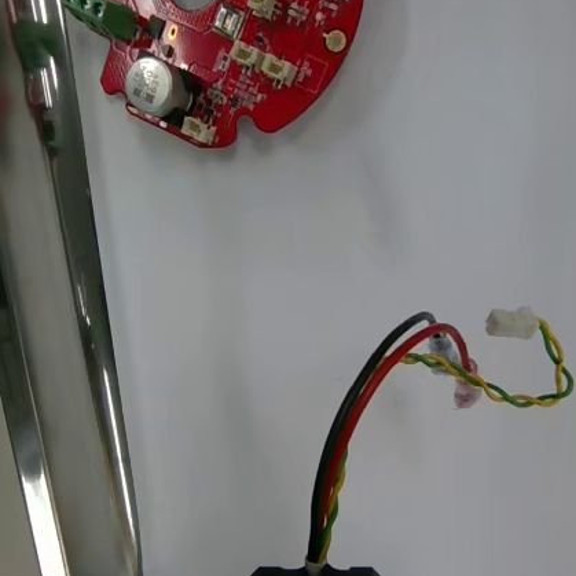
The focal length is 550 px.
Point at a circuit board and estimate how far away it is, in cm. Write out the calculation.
Position in the image: (277, 32)
Opposite edges: (72, 15), (360, 15)
Apparent size = 360 − 72 = 288 px
Real size ≈ 8.9 cm
Depth = focal length × real size / apparent size = 550 × 8.9 / 288 = 17.0 cm
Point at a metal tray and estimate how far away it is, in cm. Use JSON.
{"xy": [68, 432], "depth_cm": 19.1}
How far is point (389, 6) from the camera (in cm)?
17.1
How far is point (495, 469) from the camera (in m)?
0.205
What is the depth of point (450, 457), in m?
0.205
